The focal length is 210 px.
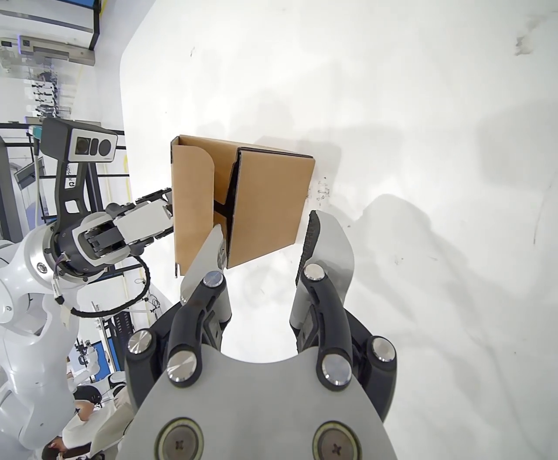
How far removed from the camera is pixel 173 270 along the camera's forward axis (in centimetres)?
42.3

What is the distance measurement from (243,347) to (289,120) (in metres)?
0.295

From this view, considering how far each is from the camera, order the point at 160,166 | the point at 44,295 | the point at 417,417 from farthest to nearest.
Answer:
the point at 160,166 > the point at 44,295 > the point at 417,417

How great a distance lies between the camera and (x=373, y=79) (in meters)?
0.132

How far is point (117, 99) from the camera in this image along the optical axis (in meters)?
2.205

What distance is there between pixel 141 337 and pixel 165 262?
0.424 meters

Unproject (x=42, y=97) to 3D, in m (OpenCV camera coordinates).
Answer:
(-3.511, -1.870, 2.975)

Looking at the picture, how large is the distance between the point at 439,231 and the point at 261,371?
0.126 metres

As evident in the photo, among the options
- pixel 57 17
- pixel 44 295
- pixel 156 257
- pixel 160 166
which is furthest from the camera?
pixel 57 17

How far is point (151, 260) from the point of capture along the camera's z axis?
0.511m

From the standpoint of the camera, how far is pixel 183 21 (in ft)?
0.915

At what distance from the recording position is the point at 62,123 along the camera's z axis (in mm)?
168

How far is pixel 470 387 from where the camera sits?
0.113 m

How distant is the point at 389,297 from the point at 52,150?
0.297m

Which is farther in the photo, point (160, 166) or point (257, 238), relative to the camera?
point (160, 166)

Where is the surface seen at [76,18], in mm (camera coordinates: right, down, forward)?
(-2243, -2346, 2162)

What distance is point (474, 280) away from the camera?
0.108m

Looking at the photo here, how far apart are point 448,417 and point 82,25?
13.010ft

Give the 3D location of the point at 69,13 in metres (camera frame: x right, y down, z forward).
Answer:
(-2.281, -2.367, 2.100)

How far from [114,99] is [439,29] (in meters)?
3.071

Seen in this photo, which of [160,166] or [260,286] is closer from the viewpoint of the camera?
[260,286]

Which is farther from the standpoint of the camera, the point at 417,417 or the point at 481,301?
the point at 417,417

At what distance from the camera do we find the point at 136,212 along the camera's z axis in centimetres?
16.2
